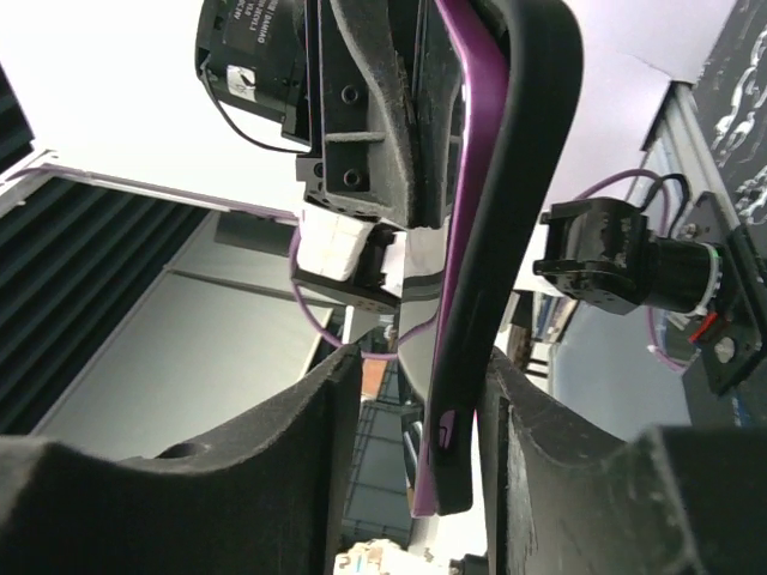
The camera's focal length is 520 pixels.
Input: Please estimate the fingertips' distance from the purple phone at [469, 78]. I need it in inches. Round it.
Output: The purple phone at [469, 78] sits 3 inches from the gripper's fingertips.
